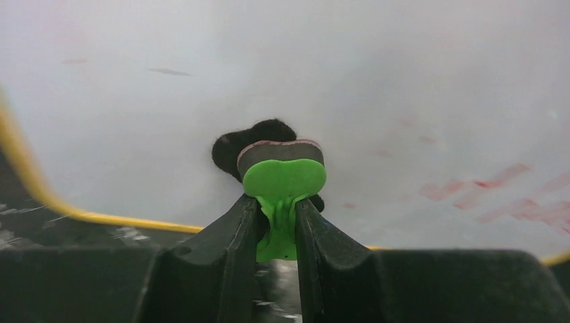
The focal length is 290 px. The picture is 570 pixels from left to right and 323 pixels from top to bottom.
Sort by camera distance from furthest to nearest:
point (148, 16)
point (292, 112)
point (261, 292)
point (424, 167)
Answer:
point (261, 292) > point (424, 167) > point (292, 112) > point (148, 16)

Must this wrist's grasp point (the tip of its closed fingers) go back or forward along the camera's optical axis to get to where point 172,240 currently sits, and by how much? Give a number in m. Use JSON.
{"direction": "forward", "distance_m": 0.028}

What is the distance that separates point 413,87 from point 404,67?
0.010 meters

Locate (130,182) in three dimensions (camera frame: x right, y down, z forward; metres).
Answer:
(-0.075, 0.009, 0.146)

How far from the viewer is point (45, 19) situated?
9.5cm

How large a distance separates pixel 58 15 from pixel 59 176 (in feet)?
0.261

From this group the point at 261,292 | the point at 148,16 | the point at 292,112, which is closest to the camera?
the point at 148,16

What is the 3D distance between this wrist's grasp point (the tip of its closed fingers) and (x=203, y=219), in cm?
4.3

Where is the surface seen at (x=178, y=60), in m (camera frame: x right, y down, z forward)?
(-0.037, -0.037, 0.104)

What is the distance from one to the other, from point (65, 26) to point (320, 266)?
112mm

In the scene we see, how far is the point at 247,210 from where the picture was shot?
0.115 m

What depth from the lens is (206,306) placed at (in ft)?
0.180

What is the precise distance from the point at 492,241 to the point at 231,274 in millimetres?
198

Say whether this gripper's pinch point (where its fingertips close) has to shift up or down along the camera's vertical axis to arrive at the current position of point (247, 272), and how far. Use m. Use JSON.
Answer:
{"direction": "down", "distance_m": 0.020}

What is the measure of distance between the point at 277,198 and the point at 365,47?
0.068 meters

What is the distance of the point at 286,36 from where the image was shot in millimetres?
99

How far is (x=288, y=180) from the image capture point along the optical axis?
4.73 inches

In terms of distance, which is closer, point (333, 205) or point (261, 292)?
point (333, 205)

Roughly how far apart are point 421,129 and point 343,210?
61mm

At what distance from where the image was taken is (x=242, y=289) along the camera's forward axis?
0.091 metres

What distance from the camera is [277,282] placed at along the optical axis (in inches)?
7.40

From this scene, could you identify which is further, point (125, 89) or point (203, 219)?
point (203, 219)

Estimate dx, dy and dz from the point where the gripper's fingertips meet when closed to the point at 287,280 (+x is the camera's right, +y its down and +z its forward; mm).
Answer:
(7, 58, 40)

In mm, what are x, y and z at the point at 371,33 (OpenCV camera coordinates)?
(31, -45, 99)

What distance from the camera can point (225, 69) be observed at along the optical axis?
10.6 centimetres

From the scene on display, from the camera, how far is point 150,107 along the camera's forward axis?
0.117 meters

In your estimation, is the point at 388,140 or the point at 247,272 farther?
the point at 388,140
